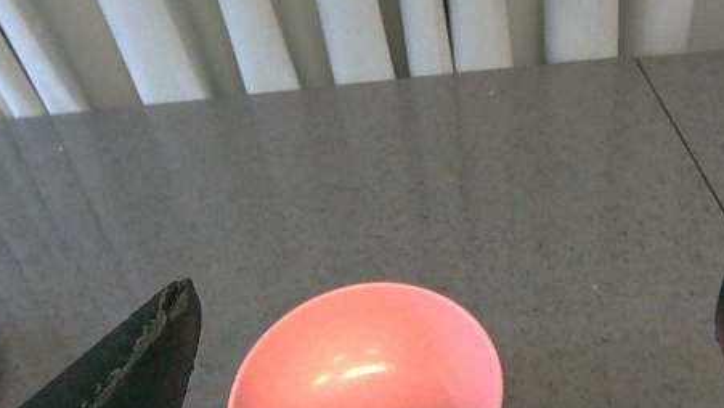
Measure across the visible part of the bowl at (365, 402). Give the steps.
Physical span ~ 13.5 cm
Edges: (228, 404), (501, 404)
Span in pixels = 501 - 228 = 273 px
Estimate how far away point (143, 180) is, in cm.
59.8
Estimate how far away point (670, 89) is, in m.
0.59
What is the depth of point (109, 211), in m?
0.57
